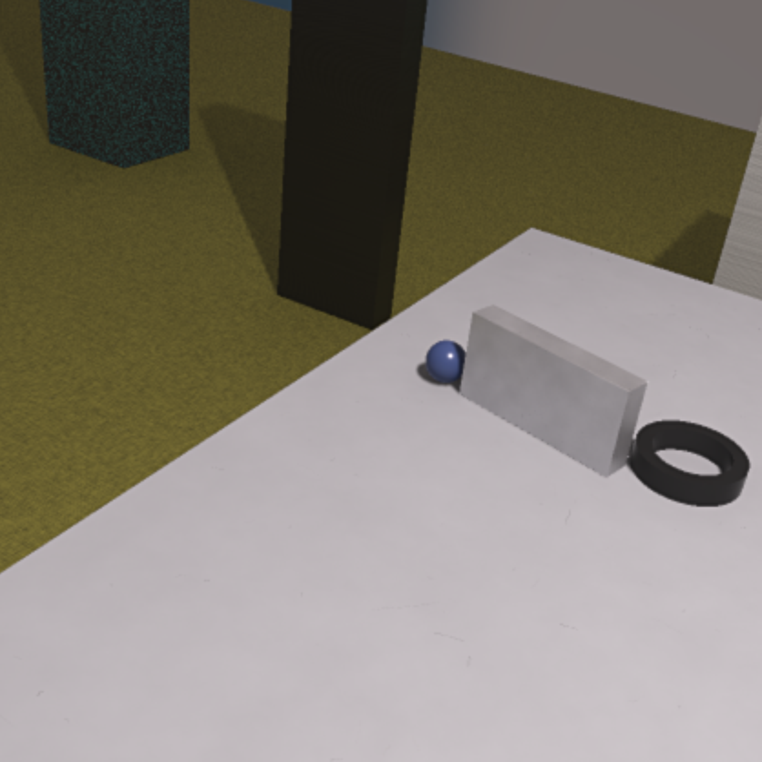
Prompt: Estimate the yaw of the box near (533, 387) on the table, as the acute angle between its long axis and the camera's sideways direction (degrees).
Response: 45

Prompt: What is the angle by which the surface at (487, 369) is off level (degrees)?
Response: 90

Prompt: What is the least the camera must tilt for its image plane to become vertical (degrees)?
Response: 30

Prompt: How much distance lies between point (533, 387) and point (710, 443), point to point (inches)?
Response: 7

